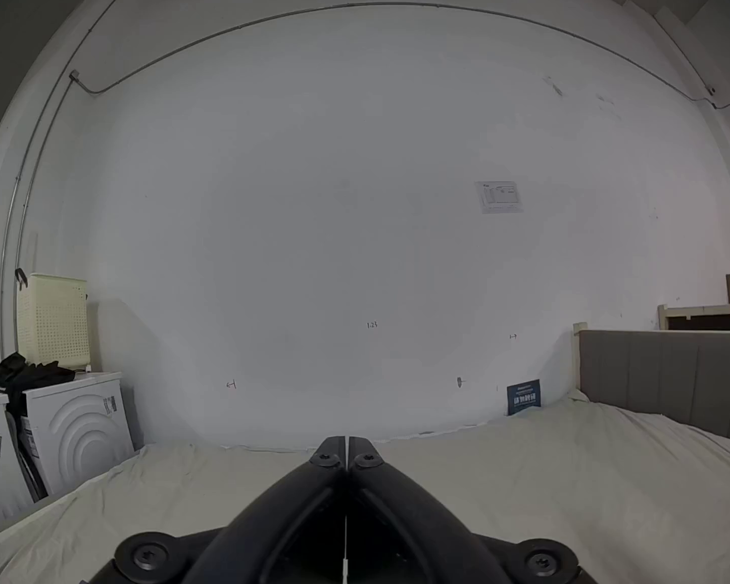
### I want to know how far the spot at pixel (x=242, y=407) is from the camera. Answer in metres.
The camera is 1.105 m from the spot at pixel (x=242, y=407).

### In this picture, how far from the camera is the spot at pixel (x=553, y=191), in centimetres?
122.4 cm.

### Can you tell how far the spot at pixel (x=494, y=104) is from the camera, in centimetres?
Estimated at 127.4 cm.

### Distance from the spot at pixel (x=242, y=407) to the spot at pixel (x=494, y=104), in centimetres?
Around 198.0 cm.

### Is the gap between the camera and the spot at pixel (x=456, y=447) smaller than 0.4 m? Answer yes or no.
no

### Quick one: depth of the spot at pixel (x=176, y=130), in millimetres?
Close to 1248 mm.

